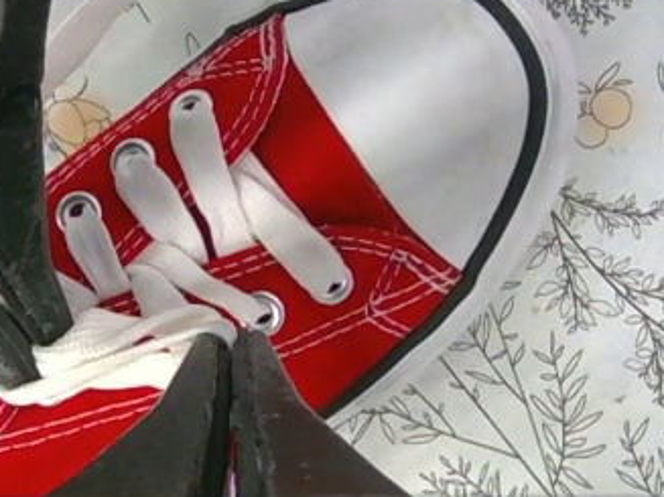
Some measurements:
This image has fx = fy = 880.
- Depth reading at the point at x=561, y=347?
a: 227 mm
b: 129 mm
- a
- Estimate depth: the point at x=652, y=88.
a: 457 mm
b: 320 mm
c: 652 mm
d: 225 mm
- d
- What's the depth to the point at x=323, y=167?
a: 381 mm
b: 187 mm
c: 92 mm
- b
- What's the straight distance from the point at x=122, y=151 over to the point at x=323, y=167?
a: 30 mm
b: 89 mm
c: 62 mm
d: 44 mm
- d
